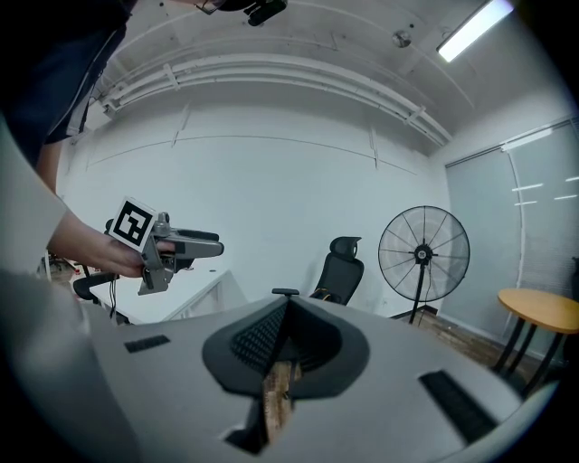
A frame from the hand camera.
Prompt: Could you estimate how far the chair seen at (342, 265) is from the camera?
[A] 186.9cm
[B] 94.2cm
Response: B

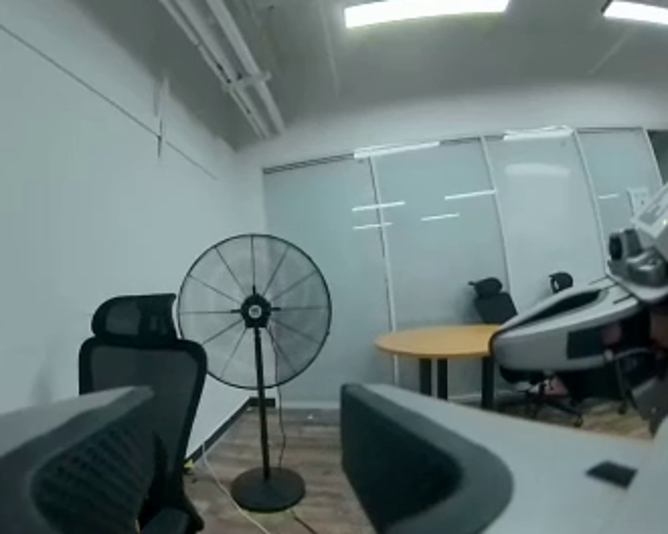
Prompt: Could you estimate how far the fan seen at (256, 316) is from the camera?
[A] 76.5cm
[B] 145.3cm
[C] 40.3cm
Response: B

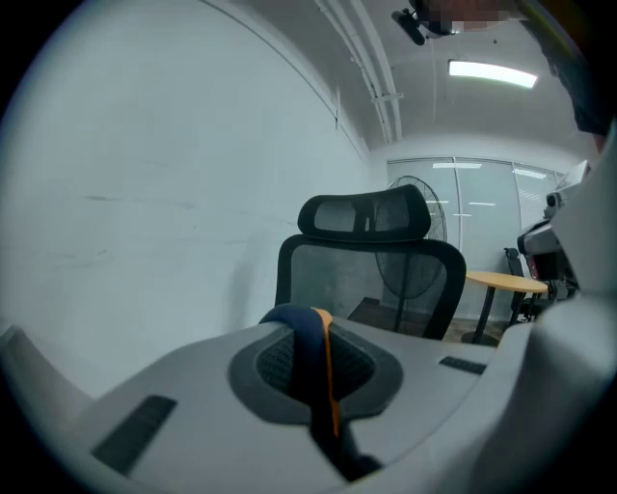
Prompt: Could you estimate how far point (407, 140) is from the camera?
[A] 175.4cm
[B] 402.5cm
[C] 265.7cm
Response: A

